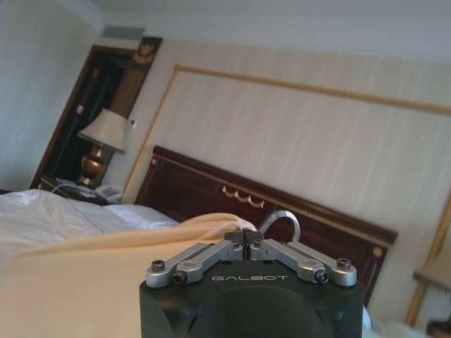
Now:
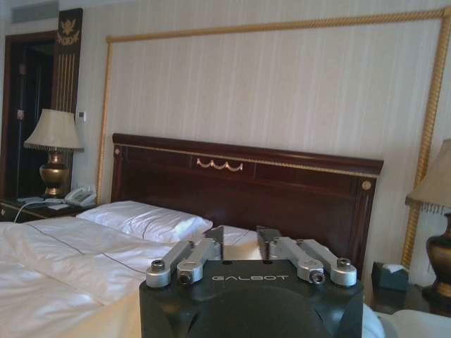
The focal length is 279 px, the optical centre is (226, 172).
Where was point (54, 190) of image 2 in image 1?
[88, 180]
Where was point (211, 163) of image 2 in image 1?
[235, 194]
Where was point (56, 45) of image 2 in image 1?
[131, 61]
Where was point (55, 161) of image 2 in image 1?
[97, 155]
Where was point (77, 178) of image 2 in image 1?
[110, 176]
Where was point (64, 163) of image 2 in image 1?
[104, 160]
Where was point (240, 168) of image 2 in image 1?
[261, 206]
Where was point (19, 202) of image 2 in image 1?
[56, 181]
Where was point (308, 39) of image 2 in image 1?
[350, 109]
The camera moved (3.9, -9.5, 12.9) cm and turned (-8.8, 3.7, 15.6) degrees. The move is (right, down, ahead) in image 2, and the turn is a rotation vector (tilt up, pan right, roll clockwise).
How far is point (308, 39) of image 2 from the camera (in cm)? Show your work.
In image 1: (350, 109)
Lens distortion: small
With the camera's turn undone = (350, 109) rotated by (8.8, -3.7, -15.6) degrees = (308, 34)
Shift in y = 34 - 39 = -5 px, too small to triangulate
Estimated depth ~ 168.1 cm
